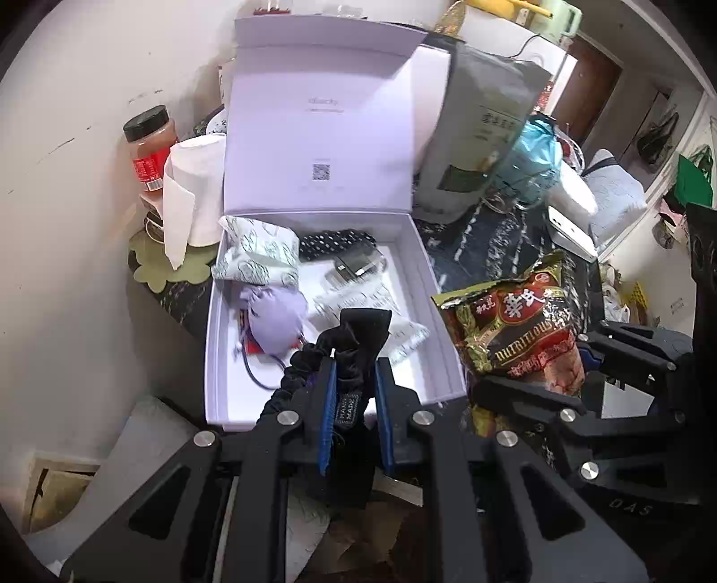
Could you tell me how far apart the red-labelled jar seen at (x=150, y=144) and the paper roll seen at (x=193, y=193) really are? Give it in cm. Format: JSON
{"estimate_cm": 10.2}
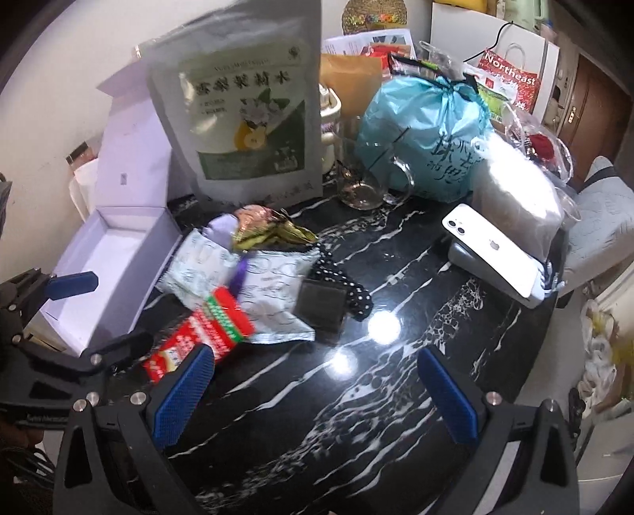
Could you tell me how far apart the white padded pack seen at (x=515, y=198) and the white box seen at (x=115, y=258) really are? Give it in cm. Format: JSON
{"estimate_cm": 58.8}
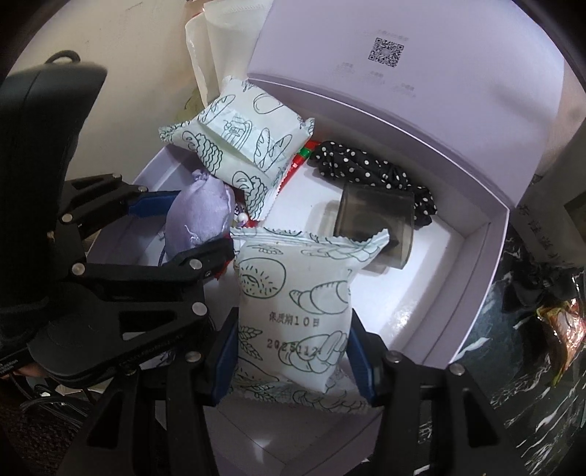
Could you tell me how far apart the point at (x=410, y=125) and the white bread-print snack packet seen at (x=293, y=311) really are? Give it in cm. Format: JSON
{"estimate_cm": 12.6}
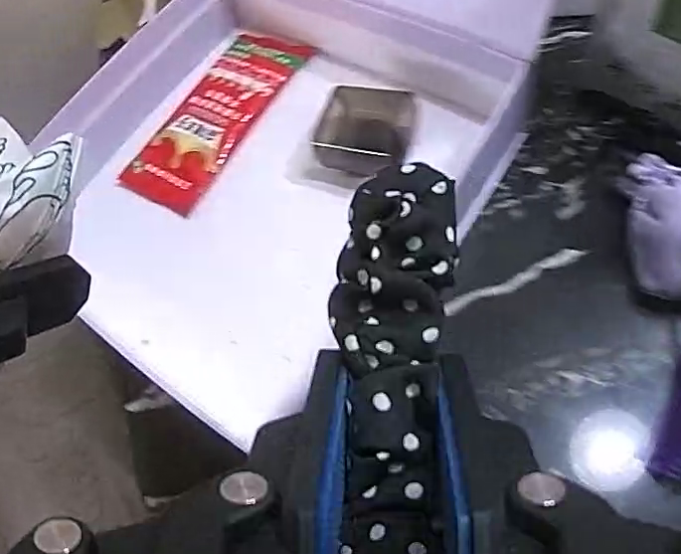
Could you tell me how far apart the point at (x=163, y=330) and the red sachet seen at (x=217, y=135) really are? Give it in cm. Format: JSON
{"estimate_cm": 11.7}
